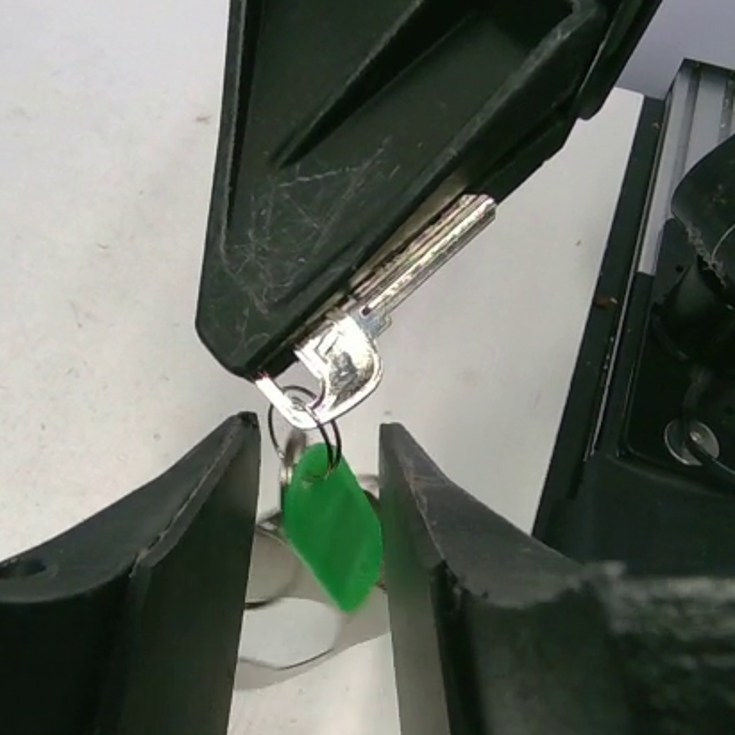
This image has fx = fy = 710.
Q1. To avoid a collision with the silver key at <399, 283>, should the gripper sidestep left or right?
1: right
2: left
A1. 2

Q2. what's the camera-frame offset from the silver key at <399, 283> to the green tag at <337, 523> (left/right, up/down, forward/back)?
1: left: 0.011 meters, down: 0.047 meters and forward: 0.017 meters
2: left: 0.011 meters, up: 0.047 meters and forward: 0.017 meters
A2. 1

